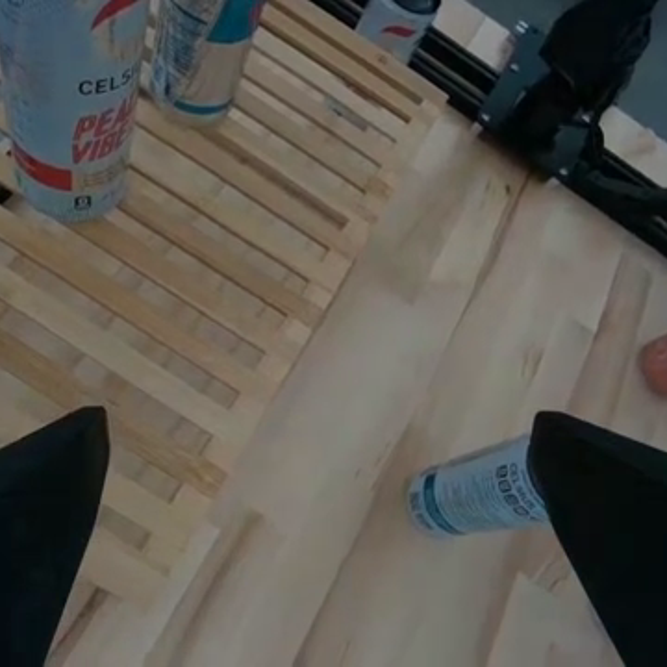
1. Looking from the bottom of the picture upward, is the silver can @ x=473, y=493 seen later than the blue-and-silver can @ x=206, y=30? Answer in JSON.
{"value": "no"}
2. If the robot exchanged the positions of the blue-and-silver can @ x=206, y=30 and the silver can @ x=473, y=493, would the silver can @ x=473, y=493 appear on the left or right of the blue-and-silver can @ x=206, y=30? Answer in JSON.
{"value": "left"}
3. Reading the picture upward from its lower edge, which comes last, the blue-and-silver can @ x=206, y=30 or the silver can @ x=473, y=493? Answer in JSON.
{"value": "the blue-and-silver can"}
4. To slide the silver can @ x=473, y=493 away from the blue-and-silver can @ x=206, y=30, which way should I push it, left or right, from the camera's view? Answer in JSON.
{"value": "right"}
